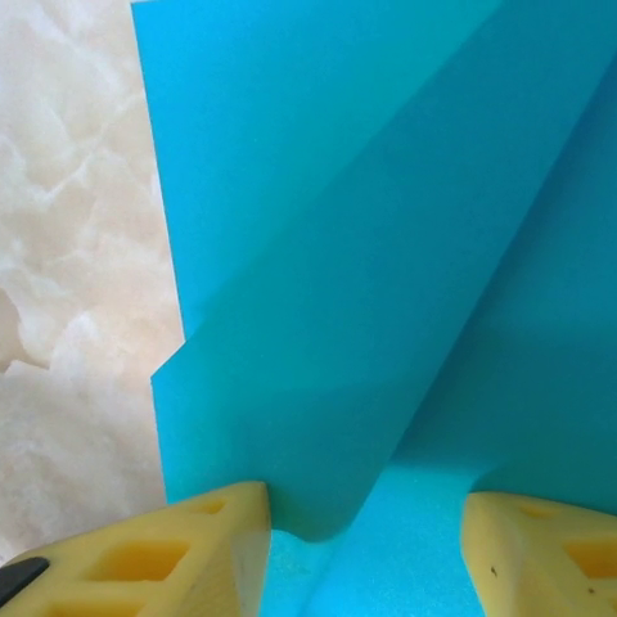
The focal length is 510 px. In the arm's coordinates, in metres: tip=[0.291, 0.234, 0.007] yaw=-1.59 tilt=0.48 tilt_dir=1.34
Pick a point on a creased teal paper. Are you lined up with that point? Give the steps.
Creased teal paper: pixel (586, 386)
Where the gripper would land: (386, 493)
Offset right in the image ≈ 0.031 m
Offset up in the image ≈ 0.030 m
Image right, in the arm's axes = (cos(yaw), sin(yaw)) = (cos(-1.59), sin(-1.59)) = (-0.019, -1.000)
Image up, in the arm's axes = (-sin(yaw), cos(yaw)) = (1.000, -0.019)
Move = offset right * image right + offset up * image up = 0.031 * (-0.019, -1.000) + 0.030 * (1.000, -0.019) = (0.029, -0.032) m
New position = tip + move = (0.291, 0.234) + (0.029, -0.032) = (0.320, 0.202) m
Length of the move = sqrt(0.029^2 + (-0.032)^2) = 0.043 m
Lined up (within 0.02 m)? 0.043 >= 0.02, so no
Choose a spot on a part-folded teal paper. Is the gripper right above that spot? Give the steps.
Part-folded teal paper: pixel (378, 373)
Where the gripper would land: (386, 493)
Offset right in the image ≈ -0.001 m
Offset up in the image ≈ 0.025 m
Image right, in the arm's axes = (cos(yaw), sin(yaw)) = (cos(-1.59), sin(-1.59)) = (-0.019, -1.000)
Image up, in the arm's axes = (-sin(yaw), cos(yaw)) = (1.000, -0.019)
Move = offset right * image right + offset up * image up = -0.001 * (-0.019, -1.000) + 0.025 * (1.000, -0.019) = (0.025, 0.001) m
New position = tip + move = (0.291, 0.234) + (0.025, 0.001) = (0.316, 0.235) m
Length of the move = sqrt(0.025^2 + 0.001^2) = 0.025 m
Lined up (within 0.02 m)? 0.025 >= 0.02, so no
